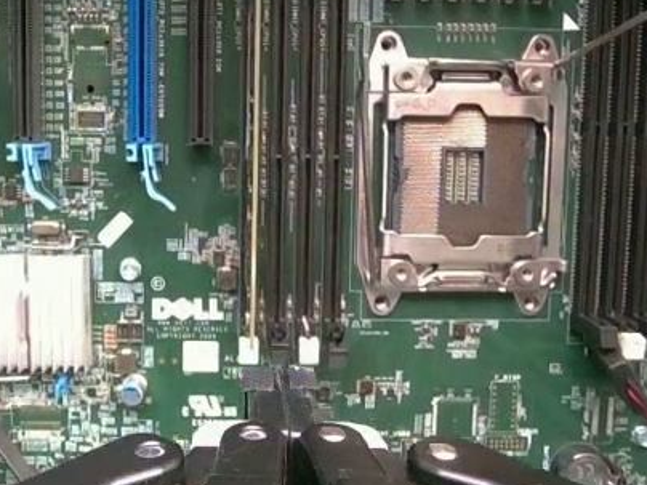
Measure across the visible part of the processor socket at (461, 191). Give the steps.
Physical size ≈ 8.3 cm
Endpoints: (461, 60), (461, 290)
Size in pixels = 290 - 60 = 230 px
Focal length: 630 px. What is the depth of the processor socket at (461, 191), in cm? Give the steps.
Depth = focal length * physical size / size in pixels = 630 * 8.3 / 230 = 22.7 cm
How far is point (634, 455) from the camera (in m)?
0.241
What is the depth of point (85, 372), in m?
0.232
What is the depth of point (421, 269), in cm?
23.0
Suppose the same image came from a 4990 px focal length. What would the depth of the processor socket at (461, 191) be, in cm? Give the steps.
Depth = focal length * physical size / size in pixels = 4990 * 8.3 / 230 = 180.1 cm
